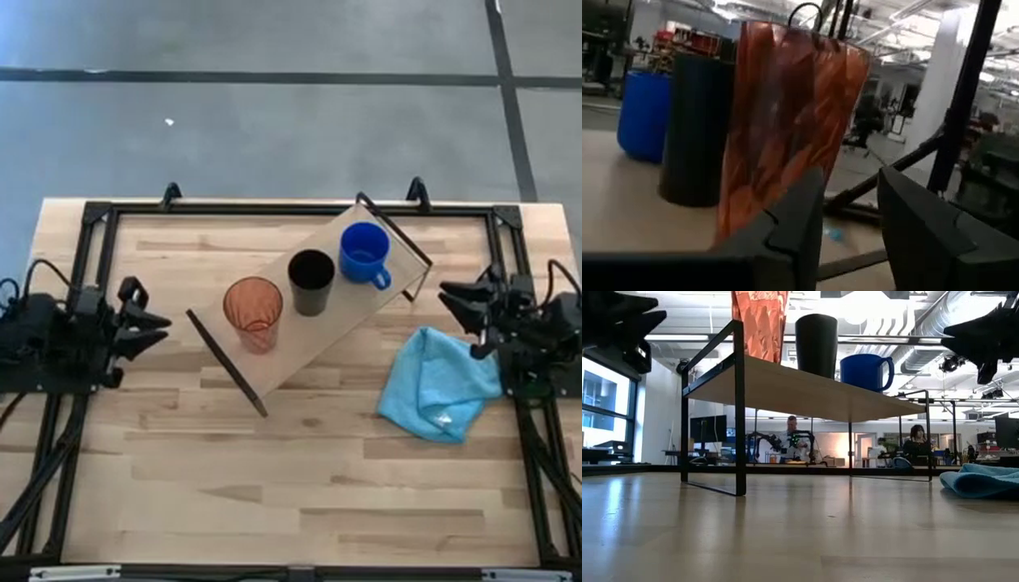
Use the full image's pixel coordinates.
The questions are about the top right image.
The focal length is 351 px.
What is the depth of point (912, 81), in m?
5.68
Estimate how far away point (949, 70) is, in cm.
510.3
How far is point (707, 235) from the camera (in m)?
0.27
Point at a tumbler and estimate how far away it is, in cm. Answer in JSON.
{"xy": [789, 110], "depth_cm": 20.3}
